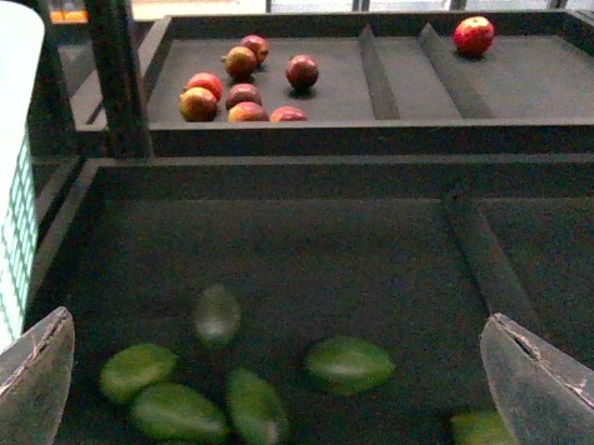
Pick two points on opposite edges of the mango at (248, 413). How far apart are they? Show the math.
Real size ~ 5.1 cm
Endpoints: (233, 424), (278, 394)
Apparent size = sqrt((278 - 233)**2 + (424 - 394)**2) = 54 px
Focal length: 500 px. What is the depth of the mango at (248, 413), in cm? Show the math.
Depth = focal length * real size / apparent size = 500 * 5.1 / 54 = 47.2 cm
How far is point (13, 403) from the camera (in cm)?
7.6
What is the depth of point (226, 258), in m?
0.701
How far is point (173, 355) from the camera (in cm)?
52.0
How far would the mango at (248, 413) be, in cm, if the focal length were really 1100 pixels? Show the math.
Depth = focal length * real size / apparent size = 1100 * 5.1 / 54 = 103.9 cm
